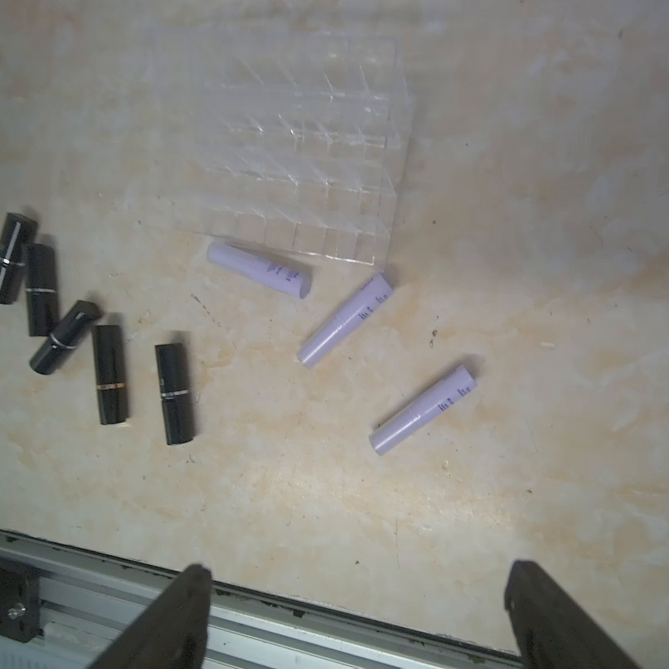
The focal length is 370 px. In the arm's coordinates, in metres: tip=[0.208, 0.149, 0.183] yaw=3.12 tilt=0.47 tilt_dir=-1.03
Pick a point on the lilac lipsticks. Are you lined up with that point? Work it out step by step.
Lilac lipsticks: pixel (423, 409)
Where the gripper would land: (424, 419)
Error right in the image ~ -0.001 m
Error up in the image ~ 0.007 m
Image right, in the arm's axes = (cos(yaw), sin(yaw)) = (cos(3.12), sin(3.12)) = (-1.000, 0.022)
Image up, in the arm's axes = (-sin(yaw), cos(yaw)) = (-0.022, -1.000)
Move = error right * image right + error up * image up = -0.001 * (-1.000, 0.022) + 0.007 * (-0.022, -1.000) = (0.001, -0.007) m
Goal = tip + move = (0.208, 0.149) + (0.001, -0.007) = (0.209, 0.142) m
Length of the move = sqrt(0.001**2 + (-0.007)**2) = 0.007 m
Lined up (within 0.02 m)? 0.007 < 0.02, so yes
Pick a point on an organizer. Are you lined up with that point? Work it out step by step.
Organizer: pixel (304, 145)
Where the gripper would land: (424, 419)
Error right in the image ~ -0.089 m
Error up in the image ~ 0.179 m
Image right, in the arm's axes = (cos(yaw), sin(yaw)) = (cos(3.12), sin(3.12)) = (-1.000, 0.022)
Image up, in the arm's axes = (-sin(yaw), cos(yaw)) = (-0.022, -1.000)
Move = error right * image right + error up * image up = -0.089 * (-1.000, 0.022) + 0.179 * (-0.022, -1.000) = (0.085, -0.181) m
Goal = tip + move = (0.208, 0.149) + (0.085, -0.181) = (0.293, -0.032) m
Length of the move = sqrt(0.085**2 + (-0.181)**2) = 0.200 m
Lined up (within 0.02 m)? 0.200 >= 0.02, so no
